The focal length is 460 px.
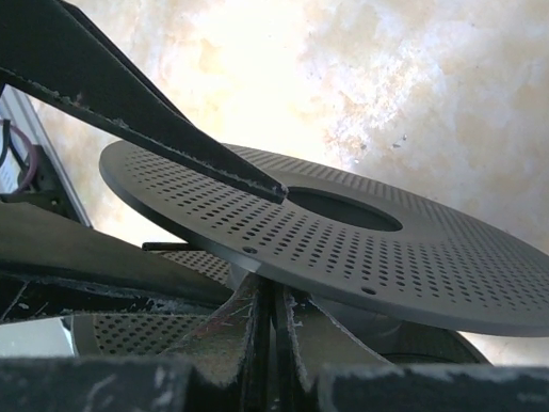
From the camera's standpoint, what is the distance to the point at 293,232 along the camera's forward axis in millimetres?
137

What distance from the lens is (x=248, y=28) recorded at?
14.37 inches

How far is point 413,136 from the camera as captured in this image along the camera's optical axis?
28.3cm

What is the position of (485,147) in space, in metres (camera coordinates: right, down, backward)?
(0.119, -0.033, -0.256)

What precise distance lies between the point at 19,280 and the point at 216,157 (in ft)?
0.149

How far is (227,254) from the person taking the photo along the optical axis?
112 millimetres

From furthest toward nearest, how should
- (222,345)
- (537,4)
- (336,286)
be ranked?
(537,4)
(336,286)
(222,345)

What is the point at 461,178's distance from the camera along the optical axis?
0.871 feet

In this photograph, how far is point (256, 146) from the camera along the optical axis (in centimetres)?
36.3

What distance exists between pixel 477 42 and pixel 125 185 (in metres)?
0.221

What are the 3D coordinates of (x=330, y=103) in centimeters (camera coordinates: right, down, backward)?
(3.9, -7.1, -32.0)

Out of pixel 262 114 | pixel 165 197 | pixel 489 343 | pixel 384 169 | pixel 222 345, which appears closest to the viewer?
pixel 222 345

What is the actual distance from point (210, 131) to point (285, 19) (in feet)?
0.364

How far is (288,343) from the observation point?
0.083 meters

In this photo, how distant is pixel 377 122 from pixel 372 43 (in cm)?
5.2

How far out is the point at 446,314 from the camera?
4.25 inches

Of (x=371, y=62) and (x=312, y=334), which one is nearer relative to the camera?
(x=312, y=334)

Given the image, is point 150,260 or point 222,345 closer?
point 222,345

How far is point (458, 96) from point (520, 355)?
149mm

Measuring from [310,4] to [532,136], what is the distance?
0.177 metres

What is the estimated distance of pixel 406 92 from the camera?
28.5cm

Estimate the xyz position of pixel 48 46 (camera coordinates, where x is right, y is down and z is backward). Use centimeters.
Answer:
(-3.7, -2.6, -7.6)

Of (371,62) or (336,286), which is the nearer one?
(336,286)
